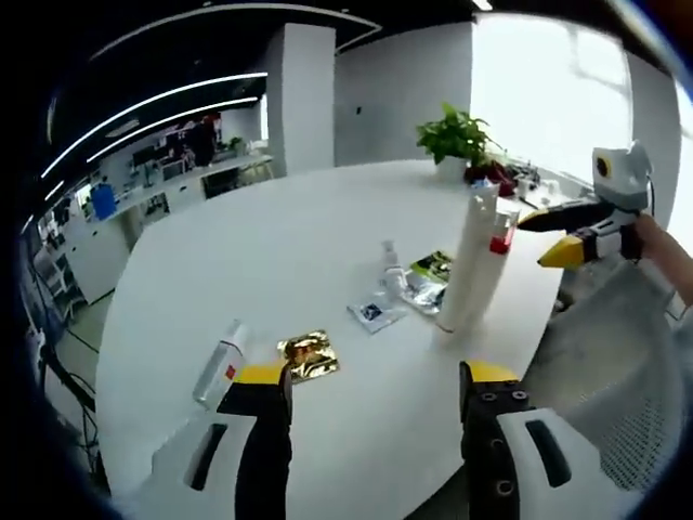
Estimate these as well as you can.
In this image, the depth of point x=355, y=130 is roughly 112.5in.
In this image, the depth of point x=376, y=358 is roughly 9.7in.
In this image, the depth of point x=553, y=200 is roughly 37.3in.
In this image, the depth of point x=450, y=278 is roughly 8.2in.
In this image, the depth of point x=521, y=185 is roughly 36.0in.
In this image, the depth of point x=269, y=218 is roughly 22.9in.
